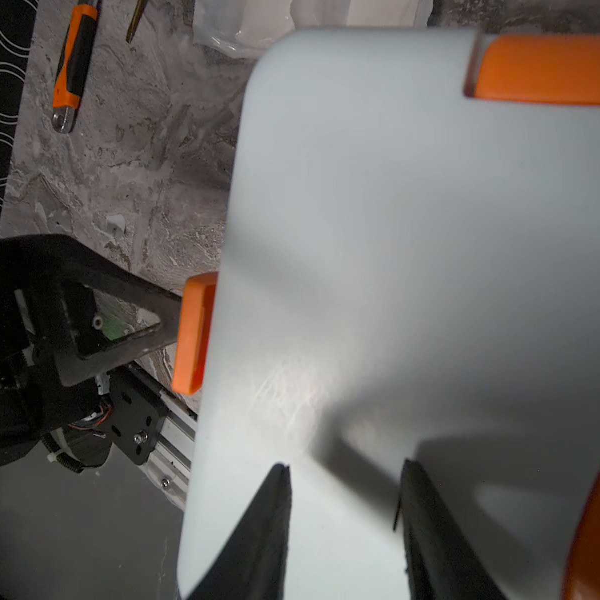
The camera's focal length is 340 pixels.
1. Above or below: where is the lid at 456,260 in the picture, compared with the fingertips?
The lid at 456,260 appears above the fingertips in the picture.
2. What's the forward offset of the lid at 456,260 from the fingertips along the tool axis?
The axial distance from the jaws to the lid at 456,260 is 18 mm.
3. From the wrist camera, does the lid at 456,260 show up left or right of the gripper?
Relative to the gripper, the lid at 456,260 is on the right.
